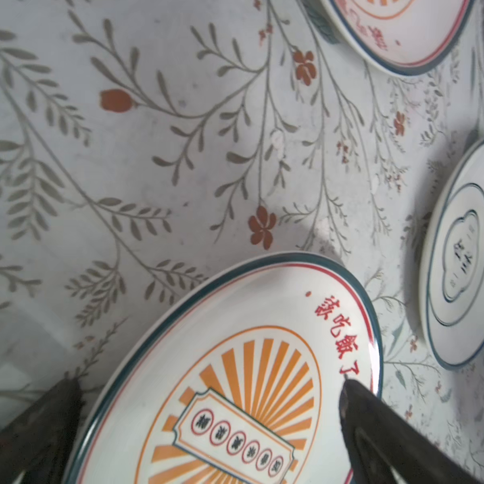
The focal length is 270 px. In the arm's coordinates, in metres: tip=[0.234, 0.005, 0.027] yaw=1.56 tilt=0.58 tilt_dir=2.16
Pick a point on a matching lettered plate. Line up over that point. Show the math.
Matching lettered plate: pixel (216, 405)
Going straight down, the gripper lands at: (187, 370)
Gap right in the picture ≈ 0.014 m
Gap up in the picture ≈ -0.022 m
Picture right, in the arm's axes = (cos(yaw), sin(yaw)) = (cos(1.56), sin(1.56)) = (0.011, 1.000)
Picture up, in the arm's axes = (-sin(yaw), cos(yaw)) = (-1.000, 0.011)
Move = gap right × picture right + gap up × picture up = 0.014 × (0.011, 1.000) + (-0.022) × (-1.000, 0.011) = (0.022, 0.014) m
New position = tip + move = (0.234, 0.005) + (0.022, 0.014) = (0.256, 0.019) m
Distance to move = √(0.022² + 0.014²) = 0.026 m
Already lined up (within 0.02 m)? 0.026 ≥ 0.02, so no
